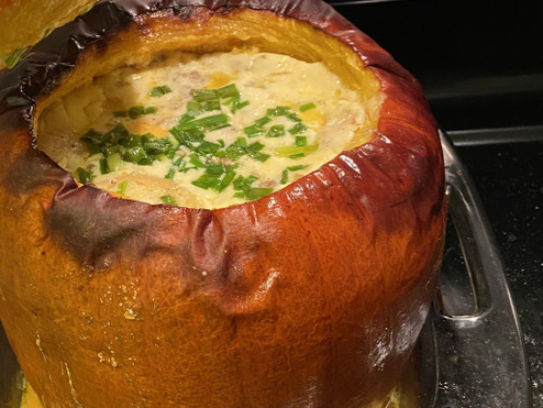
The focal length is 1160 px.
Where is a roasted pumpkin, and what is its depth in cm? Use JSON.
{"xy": [194, 269], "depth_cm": 46.0}
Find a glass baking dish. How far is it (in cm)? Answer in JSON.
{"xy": [432, 390], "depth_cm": 51.8}
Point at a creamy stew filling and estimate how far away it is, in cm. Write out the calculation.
Pixel: (202, 127)
Edges: (37, 140), (367, 113)
Span in pixels = sqrt((367 - 37)^2 + (140 - 113)^2) = 331 px
Real span ≈ 15.6 cm
Depth = focal length * real span / span in pixels = 1160 * 15.6 / 331 = 54.7 cm
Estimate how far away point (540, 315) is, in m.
0.60
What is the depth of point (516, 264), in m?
0.63
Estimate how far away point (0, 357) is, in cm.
59.4
